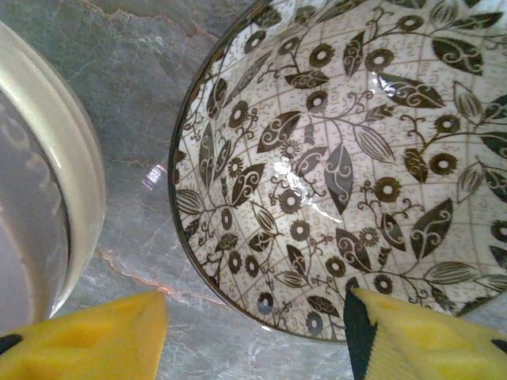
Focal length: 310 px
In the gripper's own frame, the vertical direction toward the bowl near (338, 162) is up.
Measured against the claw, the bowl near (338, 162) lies right.
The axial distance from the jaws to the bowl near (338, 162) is 55 mm.
